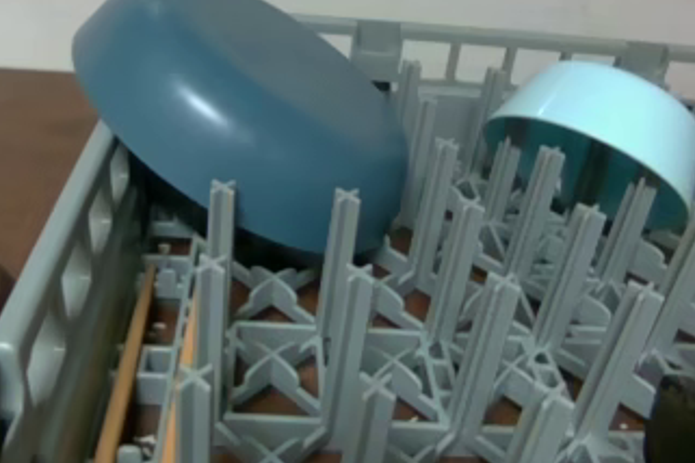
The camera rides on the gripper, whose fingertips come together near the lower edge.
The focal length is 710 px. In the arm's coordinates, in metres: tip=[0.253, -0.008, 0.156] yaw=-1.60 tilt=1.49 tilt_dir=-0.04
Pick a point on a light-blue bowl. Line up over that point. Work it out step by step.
Light-blue bowl: at (587, 109)
Where the gripper would land: below the image
Offset right in the image ≈ 0.151 m
Offset up in the image ≈ 0.259 m
Image right, in the arm's axes = (cos(yaw), sin(yaw)) = (cos(-1.60), sin(-1.60)) = (-0.029, -1.000)
Image up, in the arm's axes = (-sin(yaw), cos(yaw)) = (1.000, -0.029)
Move = offset right · image right + offset up · image up = 0.151 · (-0.029, -1.000) + 0.259 · (1.000, -0.029) = (0.255, -0.159) m
New position = tip + move = (0.253, -0.008) + (0.255, -0.159) = (0.508, -0.167) m
Distance to move = √(0.255² + (-0.159)²) = 0.301 m
Already lined up (within 0.02 m)? 0.301 ≥ 0.02, so no
